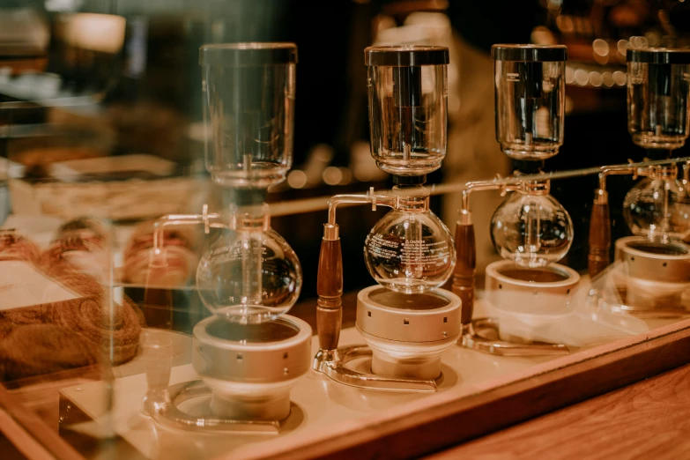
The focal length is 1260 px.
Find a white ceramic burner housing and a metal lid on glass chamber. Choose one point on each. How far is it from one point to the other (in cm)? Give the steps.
White ceramic burner housing: pixel (251, 365), depth: about 110.7 cm
Metal lid on glass chamber: pixel (248, 54), depth: about 109.2 cm
Gap in the image plane: about 27.1 cm
Depth gap = 110.7 - 109.2 = 1.5 cm
Straight-line distance = sqrt(gap in the image plane^2 + depth gap^2) = sqrt(27.1^2 + 1.5^2) = 27.1 cm
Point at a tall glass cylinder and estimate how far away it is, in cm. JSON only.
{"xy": [248, 112], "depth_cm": 112.6}
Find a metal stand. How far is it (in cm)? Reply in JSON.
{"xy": [193, 422], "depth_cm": 111.5}
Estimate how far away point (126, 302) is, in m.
1.154
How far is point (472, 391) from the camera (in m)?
1.190
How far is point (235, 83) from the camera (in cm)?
110.9
